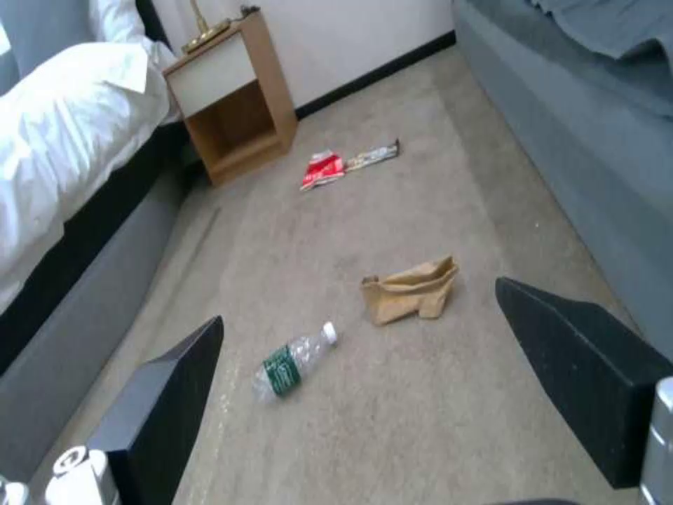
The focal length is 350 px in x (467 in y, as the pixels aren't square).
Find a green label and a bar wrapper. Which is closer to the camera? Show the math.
Green label: at (281, 367), depth ≈ 63.4 cm
Bar wrapper: at (368, 158), depth ≈ 116.1 cm
Comparison: 63.4 < 116.1
Closer: green label
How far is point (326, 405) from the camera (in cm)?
60.7
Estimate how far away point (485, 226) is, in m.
0.74
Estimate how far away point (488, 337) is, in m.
0.57
